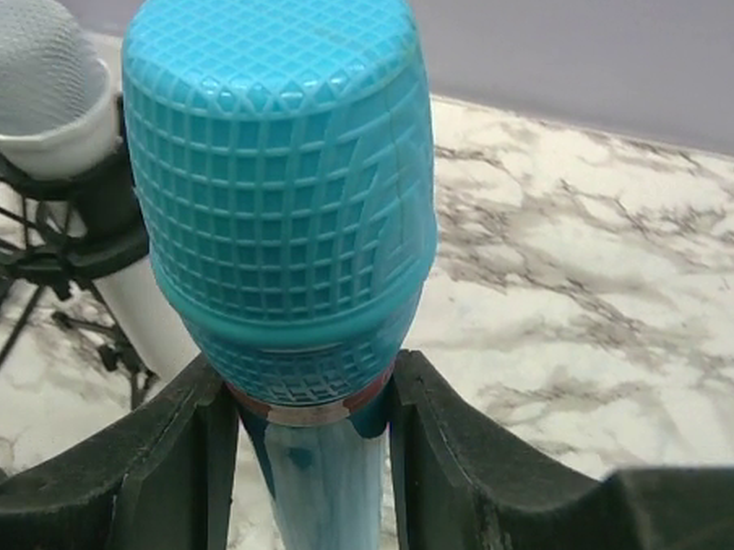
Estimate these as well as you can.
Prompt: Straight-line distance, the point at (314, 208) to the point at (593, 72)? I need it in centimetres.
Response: approximately 63.9 centimetres

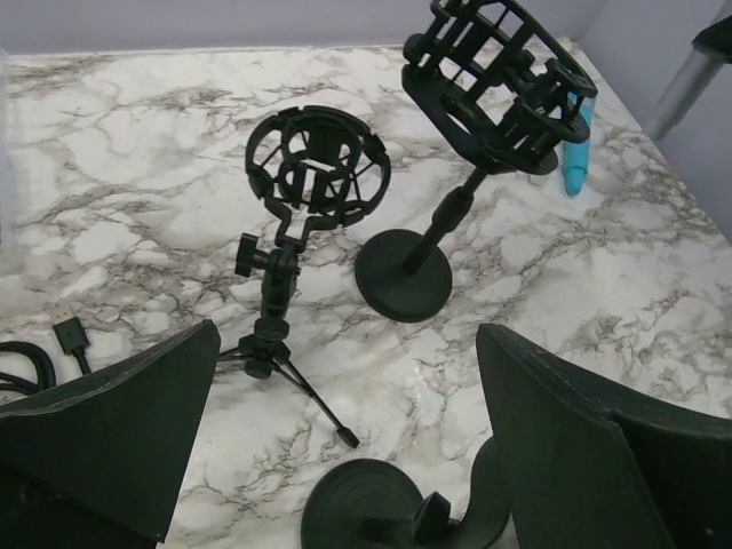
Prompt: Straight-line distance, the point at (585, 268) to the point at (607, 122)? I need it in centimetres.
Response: approximately 32.5 centimetres

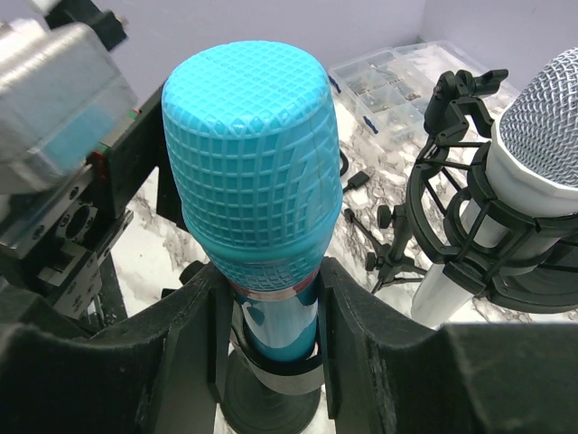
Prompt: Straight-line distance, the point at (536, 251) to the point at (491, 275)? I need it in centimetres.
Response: approximately 3.1 centimetres

